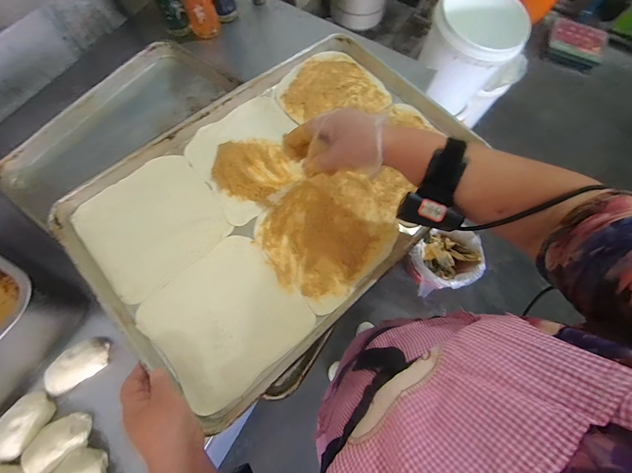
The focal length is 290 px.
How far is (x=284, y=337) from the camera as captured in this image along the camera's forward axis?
0.414m

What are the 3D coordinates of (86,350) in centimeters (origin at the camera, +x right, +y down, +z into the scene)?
(-38.1, 19.0, 51.1)

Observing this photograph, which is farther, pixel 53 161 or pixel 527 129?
pixel 527 129

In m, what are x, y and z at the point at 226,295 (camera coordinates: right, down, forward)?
(-0.126, 0.083, 0.424)

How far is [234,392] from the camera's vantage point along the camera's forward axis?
0.388 m

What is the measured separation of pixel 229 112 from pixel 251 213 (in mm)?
203

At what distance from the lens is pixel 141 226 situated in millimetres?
461

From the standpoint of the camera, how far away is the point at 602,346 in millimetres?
194

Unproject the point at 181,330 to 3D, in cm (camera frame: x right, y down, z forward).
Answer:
(-18.2, 12.7, 40.9)

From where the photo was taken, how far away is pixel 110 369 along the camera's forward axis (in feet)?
1.768

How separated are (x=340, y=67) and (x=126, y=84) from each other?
406 millimetres

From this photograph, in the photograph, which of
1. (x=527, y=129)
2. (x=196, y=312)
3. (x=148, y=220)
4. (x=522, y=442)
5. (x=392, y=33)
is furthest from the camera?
(x=527, y=129)

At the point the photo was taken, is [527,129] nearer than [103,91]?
No

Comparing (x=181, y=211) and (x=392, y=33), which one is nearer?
(x=181, y=211)

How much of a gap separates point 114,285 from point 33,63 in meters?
0.681

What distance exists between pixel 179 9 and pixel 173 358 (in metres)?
0.810

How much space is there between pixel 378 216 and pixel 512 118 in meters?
1.628

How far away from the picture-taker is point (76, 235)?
44.7cm

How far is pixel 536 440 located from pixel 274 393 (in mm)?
308

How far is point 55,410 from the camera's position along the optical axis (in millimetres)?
501

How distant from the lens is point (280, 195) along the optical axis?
47.5 centimetres

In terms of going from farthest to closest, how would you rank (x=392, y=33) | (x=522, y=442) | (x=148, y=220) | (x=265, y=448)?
1. (x=392, y=33)
2. (x=265, y=448)
3. (x=148, y=220)
4. (x=522, y=442)

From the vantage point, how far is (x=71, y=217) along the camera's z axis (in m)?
0.453
